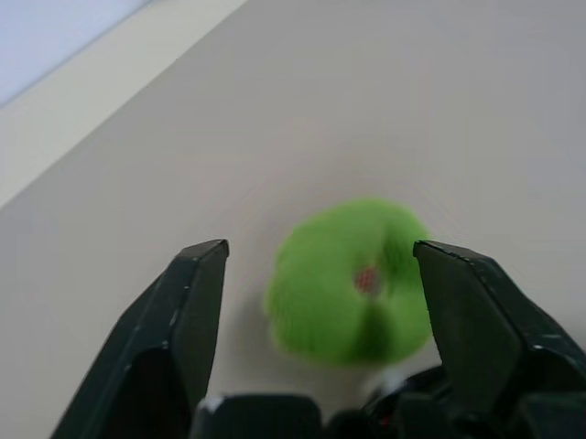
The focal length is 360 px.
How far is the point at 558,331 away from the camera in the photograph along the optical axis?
62mm

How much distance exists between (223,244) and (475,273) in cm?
6.0

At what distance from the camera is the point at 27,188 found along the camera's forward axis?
295mm

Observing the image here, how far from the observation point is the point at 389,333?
0.108 m

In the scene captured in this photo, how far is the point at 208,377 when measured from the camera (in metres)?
0.076

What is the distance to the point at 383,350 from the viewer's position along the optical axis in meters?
0.106

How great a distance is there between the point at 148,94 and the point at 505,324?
14.05 inches

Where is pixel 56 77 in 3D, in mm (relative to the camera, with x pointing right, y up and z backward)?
(-257, 156, -386)

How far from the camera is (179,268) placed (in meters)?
0.075

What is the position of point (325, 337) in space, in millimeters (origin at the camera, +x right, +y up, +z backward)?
(10, -35, -109)

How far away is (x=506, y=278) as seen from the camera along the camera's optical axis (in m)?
0.071

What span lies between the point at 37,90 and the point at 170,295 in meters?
0.433

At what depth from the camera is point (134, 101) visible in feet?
1.122

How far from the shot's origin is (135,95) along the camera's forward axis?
34.9cm

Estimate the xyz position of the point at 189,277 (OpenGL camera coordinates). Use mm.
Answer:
(-20, -11, -72)

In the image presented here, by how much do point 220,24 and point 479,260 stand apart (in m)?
0.408
